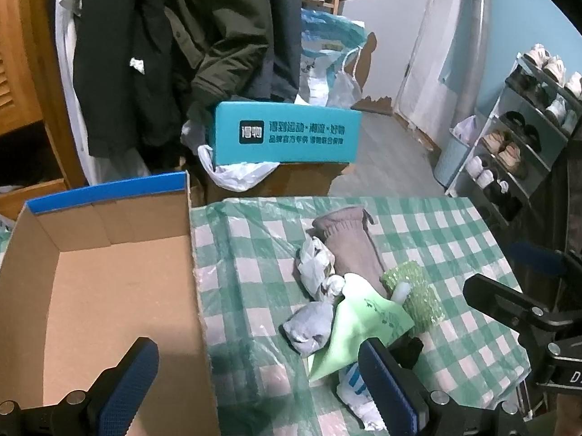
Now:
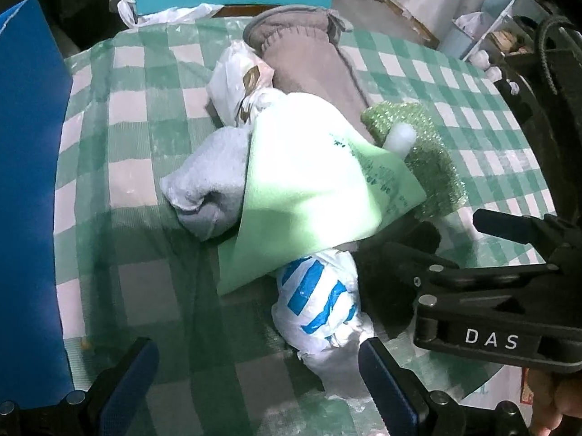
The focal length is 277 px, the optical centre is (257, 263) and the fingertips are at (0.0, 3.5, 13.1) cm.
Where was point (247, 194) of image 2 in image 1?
[332, 336]
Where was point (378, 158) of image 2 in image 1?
[388, 308]
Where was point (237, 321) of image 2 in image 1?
[318, 394]
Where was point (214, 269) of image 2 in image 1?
[306, 368]
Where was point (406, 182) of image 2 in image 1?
[403, 318]
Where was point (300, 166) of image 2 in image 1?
[355, 323]
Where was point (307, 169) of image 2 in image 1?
[357, 324]
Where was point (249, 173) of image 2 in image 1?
[334, 327]
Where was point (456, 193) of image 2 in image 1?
[435, 315]
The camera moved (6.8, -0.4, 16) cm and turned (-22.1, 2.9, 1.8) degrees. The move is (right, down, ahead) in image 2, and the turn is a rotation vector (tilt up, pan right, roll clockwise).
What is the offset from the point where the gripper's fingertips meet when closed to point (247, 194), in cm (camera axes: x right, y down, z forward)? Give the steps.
Same point in image 1: (332, 336)
Lens distortion: too large to triangulate
Depth by eye ~ 11.5 cm
Right of the camera = (x - centre x) * depth / focal length = (247 - 257) * 11.5 / 277 = -0.4 cm
Down from the camera = (y - centre y) * depth / focal length = (194 - 263) * 11.5 / 277 = -2.9 cm
From the fingertips = (right, down, depth) - fingertips = (-0.4, -2.9, 11.5) - (0.0, 3.5, 13.1) = (-0.4, -6.4, -1.6) cm
Is that point where the fingertips would close? no
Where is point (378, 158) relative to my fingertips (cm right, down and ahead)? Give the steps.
Same point in image 1: (388, 308)
Lens distortion: too large to triangulate
Depth by eye ~ 15.8 cm
Right of the camera ~ 7.8 cm
Down from the camera ~ -6.8 cm
From the fingertips = (right, down, depth) - fingertips = (7.8, -6.8, 15.8) - (0.0, 3.5, 13.1) = (7.8, -10.3, 2.7) cm
Is that point where the fingertips would close? no
